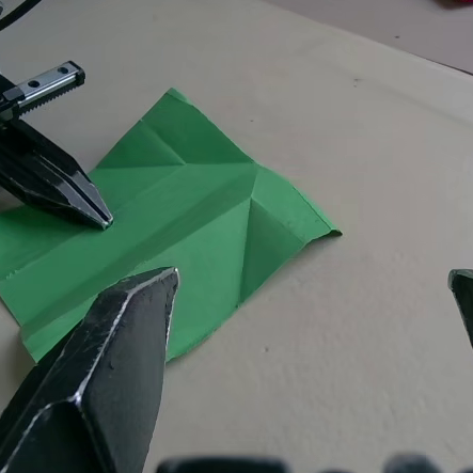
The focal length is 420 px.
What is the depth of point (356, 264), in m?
0.19
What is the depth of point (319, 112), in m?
0.27
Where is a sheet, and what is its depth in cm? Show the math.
Location: (192, 206)
Edges: (19, 325), (262, 165)
Size in the image = sqrt((262 - 19)^2 + (325 - 165)^2) = 291 px
Actual size ≈ 14.4 cm
Distance from the camera = focal length * actual size / size in the image = 420 * 14.4 / 291 = 20.8 cm
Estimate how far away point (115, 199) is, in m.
0.24
